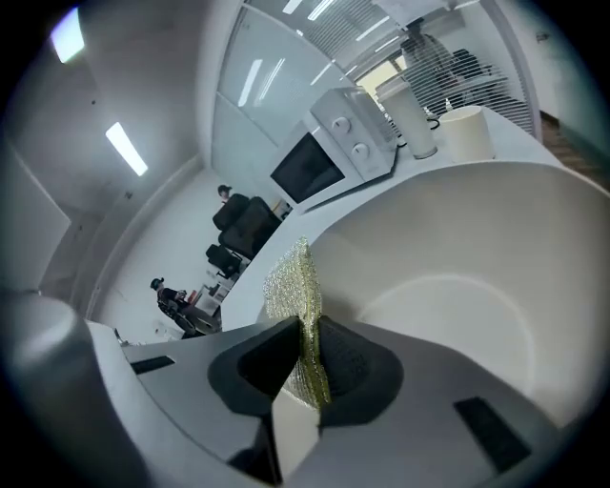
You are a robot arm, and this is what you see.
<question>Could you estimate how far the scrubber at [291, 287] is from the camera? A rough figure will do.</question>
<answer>5 inches, roughly.</answer>
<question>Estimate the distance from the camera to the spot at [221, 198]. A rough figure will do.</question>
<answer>Its depth is about 120 inches.</answer>
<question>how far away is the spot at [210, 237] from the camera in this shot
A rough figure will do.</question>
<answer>Close to 115 inches.</answer>
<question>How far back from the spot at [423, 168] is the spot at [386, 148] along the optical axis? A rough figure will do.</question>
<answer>Close to 2 inches.</answer>
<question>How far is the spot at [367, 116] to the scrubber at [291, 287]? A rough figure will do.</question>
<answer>roughly 16 inches</answer>
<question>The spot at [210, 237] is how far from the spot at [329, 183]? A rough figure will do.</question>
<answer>That's roughly 134 inches.</answer>
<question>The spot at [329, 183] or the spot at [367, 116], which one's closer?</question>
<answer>Should be the spot at [367, 116].</answer>
